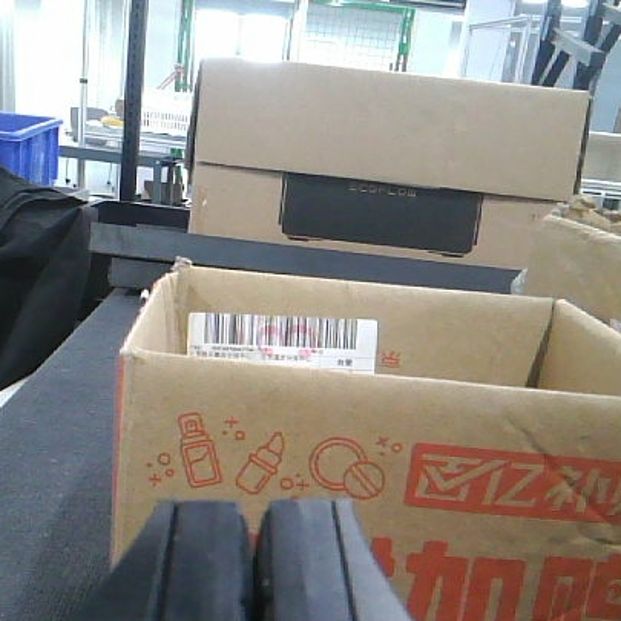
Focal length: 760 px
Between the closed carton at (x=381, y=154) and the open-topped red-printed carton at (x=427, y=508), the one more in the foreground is the open-topped red-printed carton.
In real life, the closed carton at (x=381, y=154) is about 459 mm long.
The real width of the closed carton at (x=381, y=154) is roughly 209 mm.
